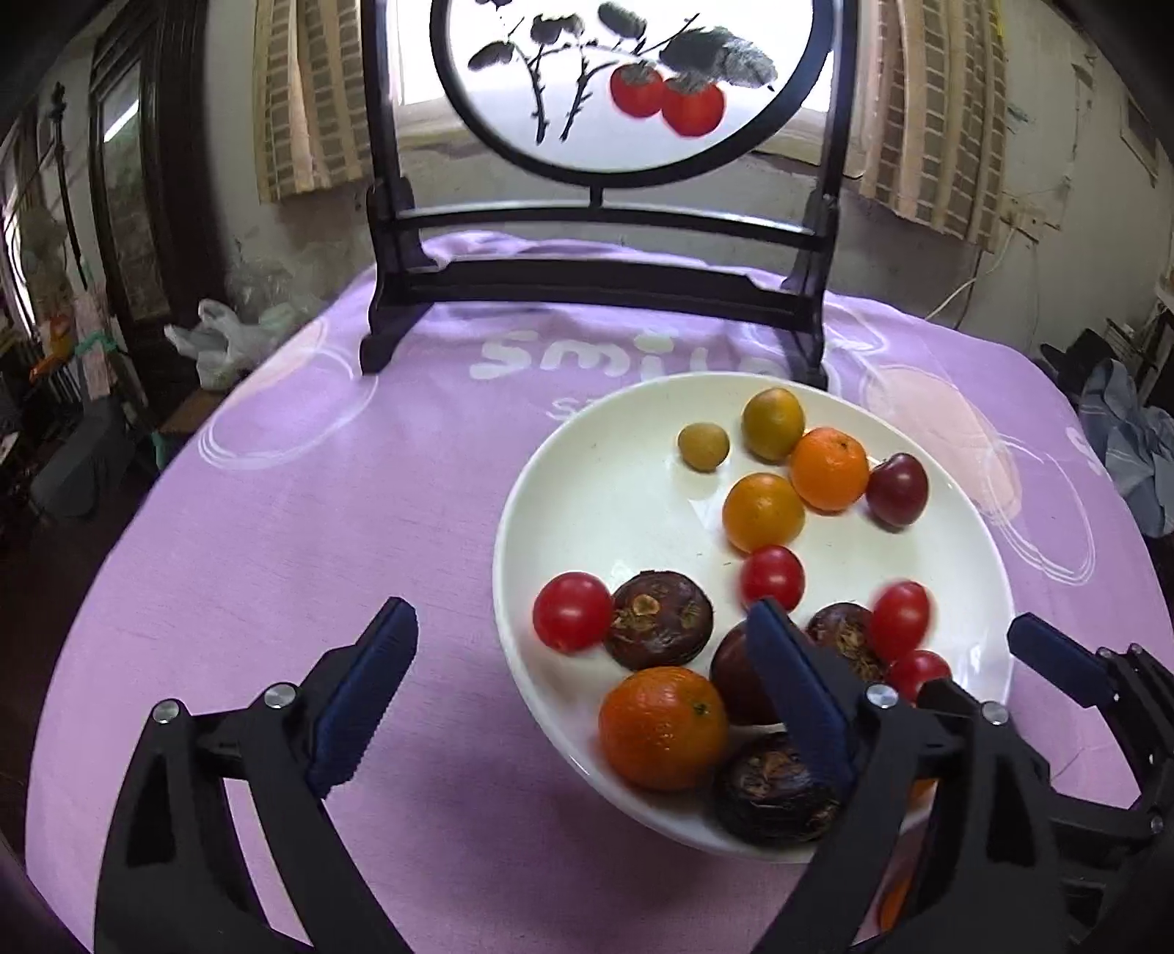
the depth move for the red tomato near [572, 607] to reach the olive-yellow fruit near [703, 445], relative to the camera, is farther
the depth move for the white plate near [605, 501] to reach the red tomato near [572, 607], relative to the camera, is closer
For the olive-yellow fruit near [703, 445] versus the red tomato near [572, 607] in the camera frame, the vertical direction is up.
